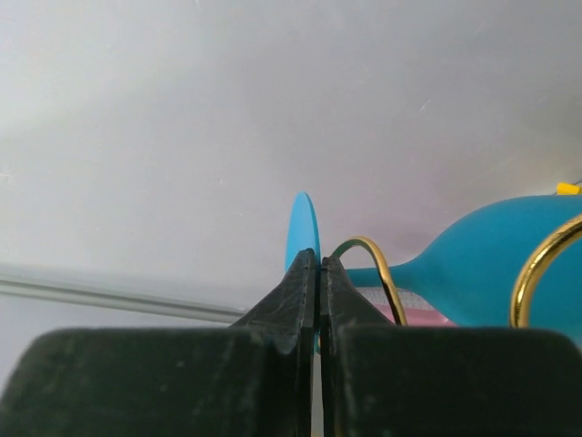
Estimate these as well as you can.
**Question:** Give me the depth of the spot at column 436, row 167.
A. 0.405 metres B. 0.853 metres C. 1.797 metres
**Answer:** A. 0.405 metres

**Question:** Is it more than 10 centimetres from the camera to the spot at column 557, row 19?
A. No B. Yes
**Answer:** B. Yes

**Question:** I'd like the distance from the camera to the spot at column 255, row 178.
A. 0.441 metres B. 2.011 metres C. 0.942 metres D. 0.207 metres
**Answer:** A. 0.441 metres

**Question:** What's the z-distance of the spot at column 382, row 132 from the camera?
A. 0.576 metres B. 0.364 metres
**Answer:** B. 0.364 metres

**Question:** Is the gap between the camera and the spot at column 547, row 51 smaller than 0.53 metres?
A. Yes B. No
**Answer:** A. Yes

